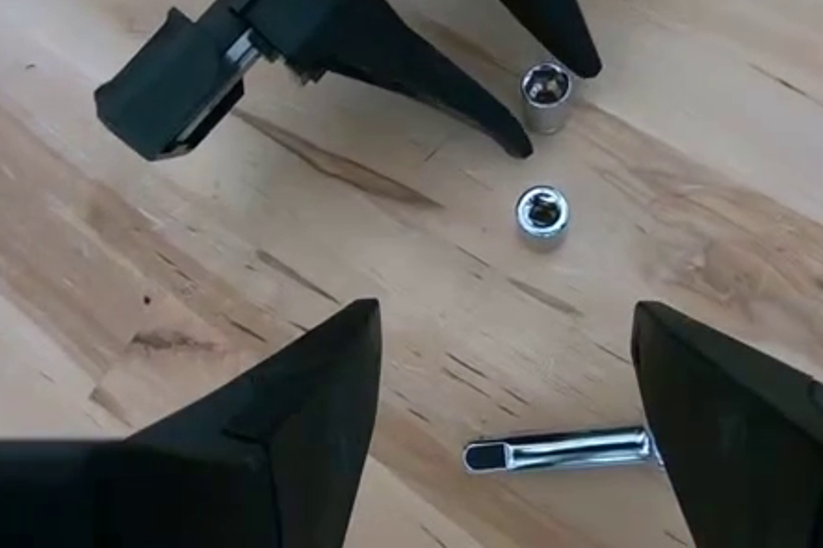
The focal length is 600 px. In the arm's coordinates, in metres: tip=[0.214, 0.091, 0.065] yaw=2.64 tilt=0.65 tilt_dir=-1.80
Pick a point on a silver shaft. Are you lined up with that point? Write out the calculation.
Silver shaft: at (617, 446)
Going straight down, the gripper lands at: (537, 343)
Gap right in the picture ≈ 0.022 m
Gap up in the picture ≈ -0.029 m
Picture right, in the arm's axes = (cos(yaw), sin(yaw)) = (cos(2.64), sin(2.64)) = (-0.877, 0.481)
Picture up, in the arm's axes = (-sin(yaw), cos(yaw)) = (-0.481, -0.877)
Move = gap right × picture right + gap up × picture up = 0.022 × (-0.877, 0.481) + (-0.029) × (-0.481, -0.877) = (-0.005, 0.036) m
New position = tip + move = (0.214, 0.091) + (-0.005, 0.036) = (0.209, 0.127) m
Distance to move = √((-0.005)² + 0.036²) = 0.036 m
Lined up (within 0.02 m)? 0.036 ≥ 0.02, so no
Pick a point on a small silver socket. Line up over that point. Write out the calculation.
Small silver socket: at (547, 86)
Going straight down, the gripper lands at: (537, 343)
Gap right in the picture ≈ 0.007 m
Gap up in the picture ≈ 0.080 m
Picture right, in the arm's axes = (cos(yaw), sin(yaw)) = (cos(2.64), sin(2.64)) = (-0.877, 0.481)
Picture up, in the arm's axes = (-sin(yaw), cos(yaw)) = (-0.481, -0.877)
Move = gap right × picture right + gap up × picture up = 0.007 × (-0.877, 0.481) + 0.080 × (-0.481, -0.877) = (-0.045, -0.067) m
New position = tip + move = (0.214, 0.091) + (-0.045, -0.067) = (0.169, 0.024) m
Distance to move = √((-0.045)² + (-0.067)²) = 0.081 m
Lined up before the move (within 0.02 m)? 0.081 ≥ 0.02, so no
